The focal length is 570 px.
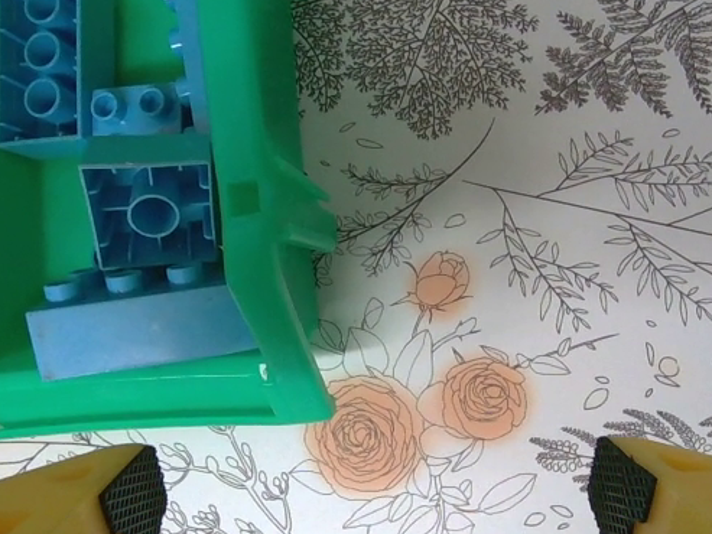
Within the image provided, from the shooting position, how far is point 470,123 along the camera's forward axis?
18.3 centimetres

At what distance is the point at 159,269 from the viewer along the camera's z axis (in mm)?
161

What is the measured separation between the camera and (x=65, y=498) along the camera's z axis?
0.236ft

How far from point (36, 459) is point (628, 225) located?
0.223 metres

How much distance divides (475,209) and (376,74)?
0.188ft

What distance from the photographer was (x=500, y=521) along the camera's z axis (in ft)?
0.583

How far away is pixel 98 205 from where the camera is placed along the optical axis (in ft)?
0.488

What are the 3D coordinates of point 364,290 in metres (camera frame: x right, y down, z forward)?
(0.003, 0.008, 0.188)

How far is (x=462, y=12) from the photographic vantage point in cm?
18.4

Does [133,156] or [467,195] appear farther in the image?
[467,195]

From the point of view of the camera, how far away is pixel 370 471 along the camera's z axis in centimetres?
18.6

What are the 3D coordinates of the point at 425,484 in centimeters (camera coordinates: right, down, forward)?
(2.2, 7.0, 18.3)

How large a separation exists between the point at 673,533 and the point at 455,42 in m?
0.158

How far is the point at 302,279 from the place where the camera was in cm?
17.7

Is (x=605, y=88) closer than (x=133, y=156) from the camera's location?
No

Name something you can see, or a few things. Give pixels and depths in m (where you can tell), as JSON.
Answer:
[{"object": "floral tablecloth", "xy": [597, 194], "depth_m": 0.174}, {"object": "teal container", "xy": [266, 123]}]

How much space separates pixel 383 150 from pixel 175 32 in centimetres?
7.4

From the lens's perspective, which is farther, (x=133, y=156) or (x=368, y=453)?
(x=368, y=453)
